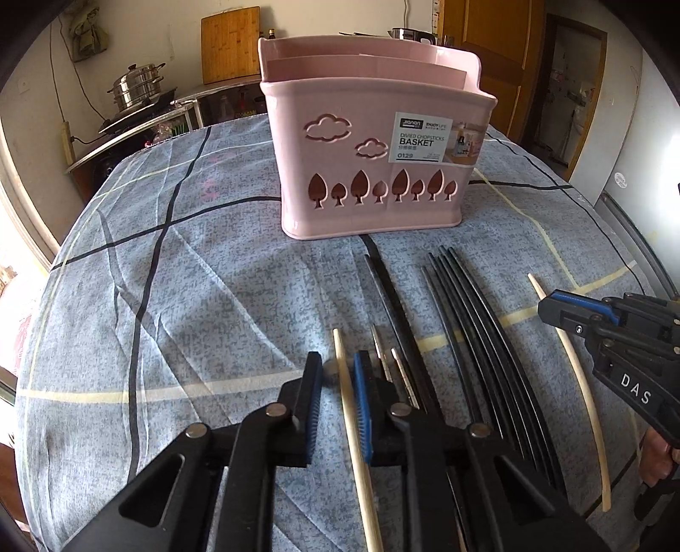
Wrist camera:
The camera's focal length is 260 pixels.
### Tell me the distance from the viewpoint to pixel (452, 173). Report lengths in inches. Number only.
6.2

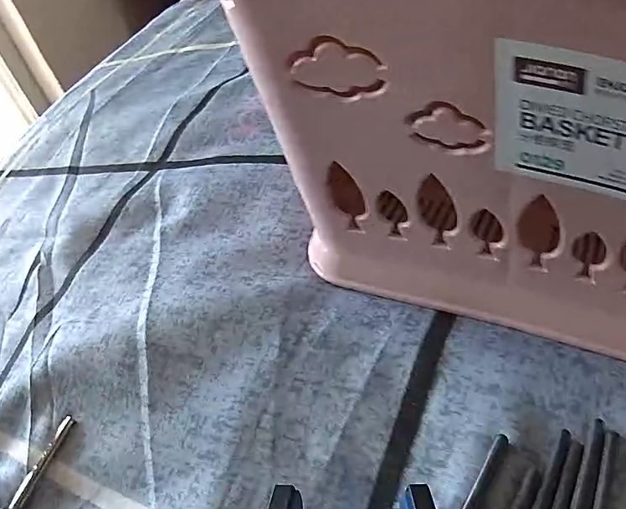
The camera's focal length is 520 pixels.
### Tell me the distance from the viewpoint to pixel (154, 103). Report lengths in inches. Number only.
12.7

